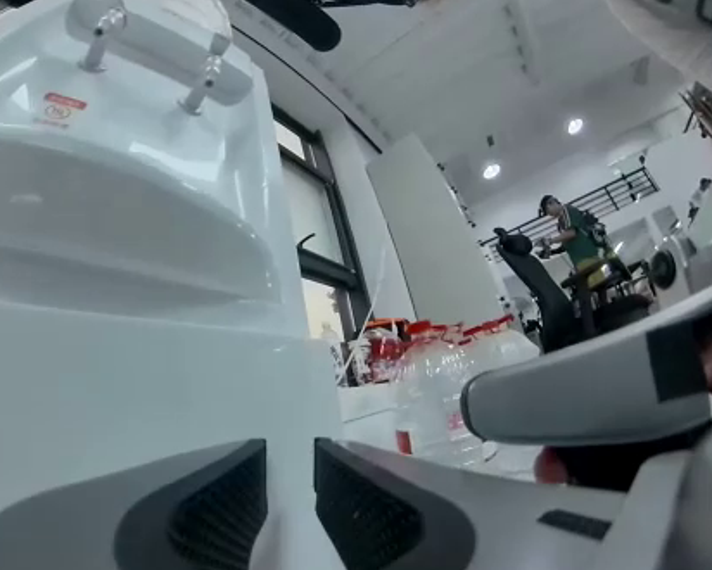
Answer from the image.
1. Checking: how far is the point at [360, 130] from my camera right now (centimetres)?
245 cm
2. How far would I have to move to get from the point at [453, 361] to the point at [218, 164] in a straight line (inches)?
25 in
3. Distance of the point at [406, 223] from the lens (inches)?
62 in
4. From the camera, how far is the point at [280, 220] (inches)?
8 in
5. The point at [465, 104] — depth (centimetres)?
257 cm
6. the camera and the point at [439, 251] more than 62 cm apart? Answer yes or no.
yes
